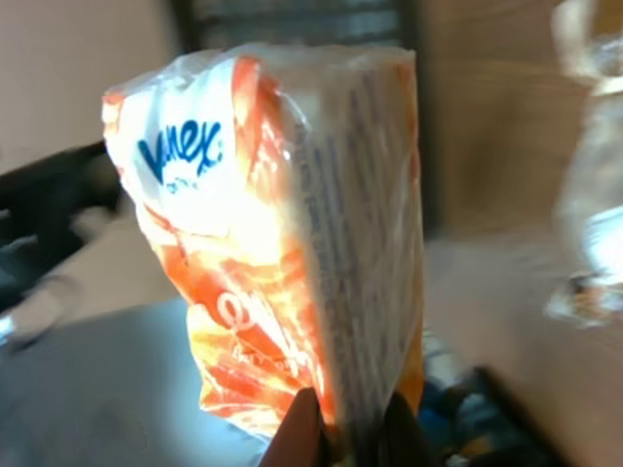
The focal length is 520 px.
Depth reading at the surface at (506, 219) in cm? Just the number. 49
From where this photo was taken, how far away is the surface at (156, 51) in cm? Just the number. 92
Please determine whether the surface at (354, 312) is closer to the camera than the surface at (37, 111). (Y/N) Y
